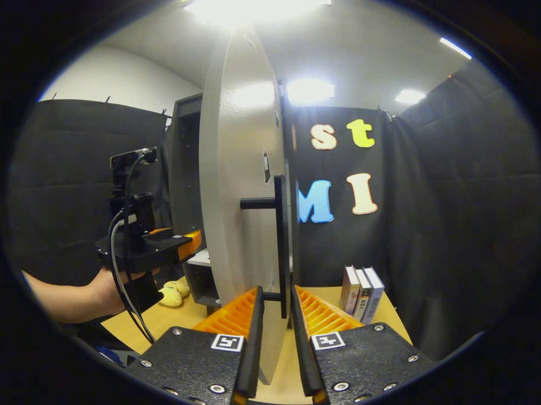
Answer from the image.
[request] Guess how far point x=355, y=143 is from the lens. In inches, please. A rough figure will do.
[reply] 40
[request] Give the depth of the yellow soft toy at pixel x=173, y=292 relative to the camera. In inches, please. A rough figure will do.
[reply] 21
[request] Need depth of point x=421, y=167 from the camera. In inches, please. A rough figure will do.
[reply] 27
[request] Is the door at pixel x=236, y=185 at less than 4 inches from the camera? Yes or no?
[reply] No.
